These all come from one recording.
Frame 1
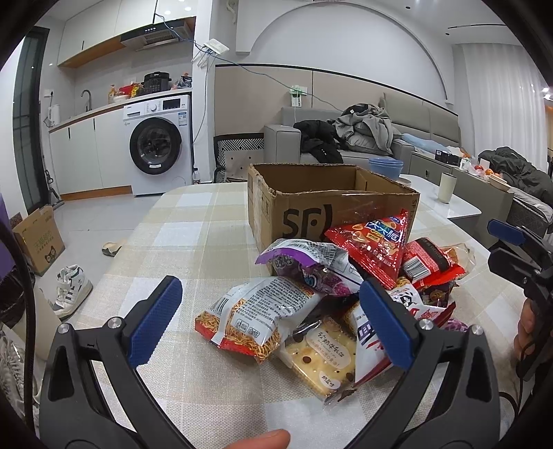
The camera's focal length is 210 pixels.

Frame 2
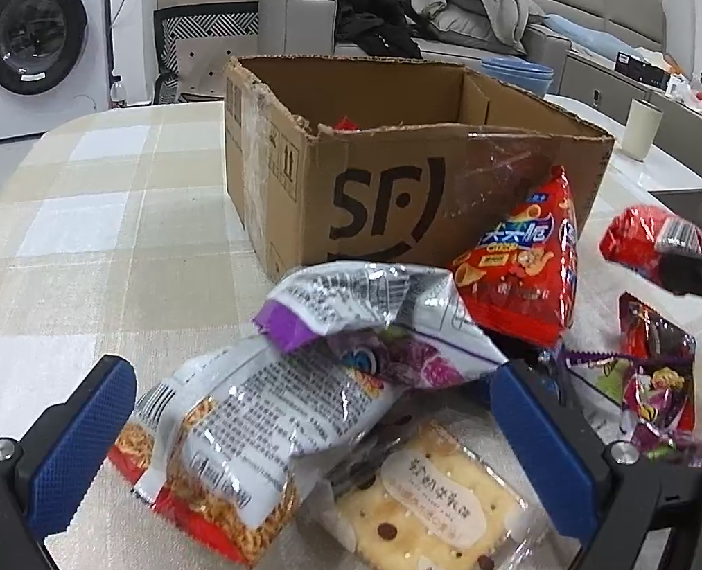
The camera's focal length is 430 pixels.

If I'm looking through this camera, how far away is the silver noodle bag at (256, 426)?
0.12 m
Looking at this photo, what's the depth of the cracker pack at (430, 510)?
0.14 m
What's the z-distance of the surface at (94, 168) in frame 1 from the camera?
1.66 m
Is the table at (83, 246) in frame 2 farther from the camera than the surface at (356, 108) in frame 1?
no
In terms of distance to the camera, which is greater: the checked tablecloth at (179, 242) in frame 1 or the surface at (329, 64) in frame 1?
the surface at (329, 64) in frame 1
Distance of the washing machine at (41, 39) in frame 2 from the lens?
1.19 m
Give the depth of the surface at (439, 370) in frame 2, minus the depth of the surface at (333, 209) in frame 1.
-0.05 m
